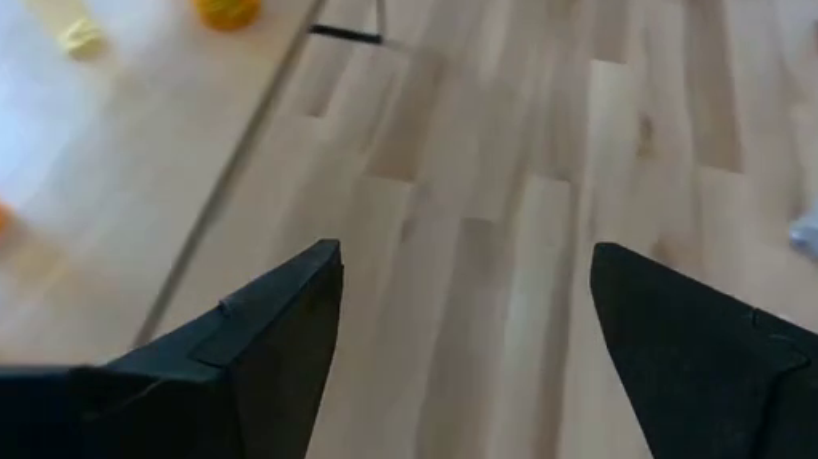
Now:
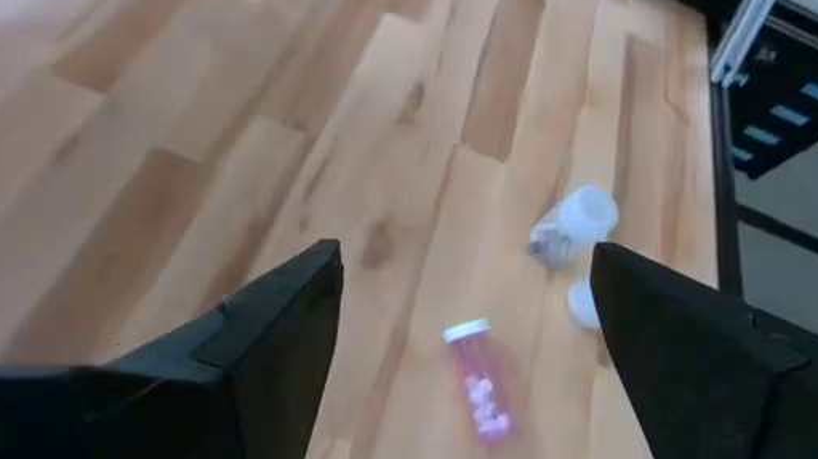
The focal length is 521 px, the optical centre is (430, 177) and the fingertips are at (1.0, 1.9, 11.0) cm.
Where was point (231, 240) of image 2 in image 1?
[548, 280]
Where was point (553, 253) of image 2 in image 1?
[817, 247]
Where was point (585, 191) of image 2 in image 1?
out of view
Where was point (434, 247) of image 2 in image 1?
[707, 257]
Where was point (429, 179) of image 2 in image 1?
[683, 201]
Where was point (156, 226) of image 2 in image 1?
[490, 278]
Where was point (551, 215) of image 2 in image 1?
[812, 214]
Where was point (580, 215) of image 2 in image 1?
out of view
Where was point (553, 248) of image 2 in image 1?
[815, 243]
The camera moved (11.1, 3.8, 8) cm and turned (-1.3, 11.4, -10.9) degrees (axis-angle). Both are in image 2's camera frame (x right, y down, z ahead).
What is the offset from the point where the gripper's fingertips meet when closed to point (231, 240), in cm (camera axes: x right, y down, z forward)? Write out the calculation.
Same point in image 1: (548, 280)
Lens distortion: small
Without the rotation = (548, 280) rotated by (1.3, -11.4, 10.9) degrees = (423, 276)
Shift in x = 423 − 231 = 192 px
Pixels from centre = 423 − 430 = -7 px
Depth = (focal length × move right − pixels from centre × move ahead) / shift = (521 × 11.1 − (-7) × 8) / 192 = (5783.1 − (-56)) / 192 = 5839.1 / 192 = 30.4 cm
Right of the camera = (x − centre x) × depth / focal length = (231 − 430) × 30.4 / 521 = -11.6 cm
Down from the camera = (y − centre y) × depth / focal length = (240 − 177) × 30.4 / 521 = 3.7 cm
Offset = (right, down, depth) − fingertips = (-11.6, 3.7, 30.4) − (1.0, 1.9, 11.0) = (-12.6, 1.8, 19.4) cm
Between the fingers? no
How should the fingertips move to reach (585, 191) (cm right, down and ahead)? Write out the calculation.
Same point in image 1: out of view, so can't triangulate
Depth by eye ≈ 31.7 cm
Right of the camera = (x − centre x) × depth / focal length = (585 − 430) × 31.7 / 521 = 9.4 cm
Down from the camera = (y − centre y) × depth / focal length = (191 − 177) × 31.7 / 521 = 0.9 cm
Offset = (right, down, depth) − fingertips = (9.4, 0.9, 31.7) − (1.0, 1.9, 11.0) = (8.4, -1.0, 20.7) cm
Between the fingers? no
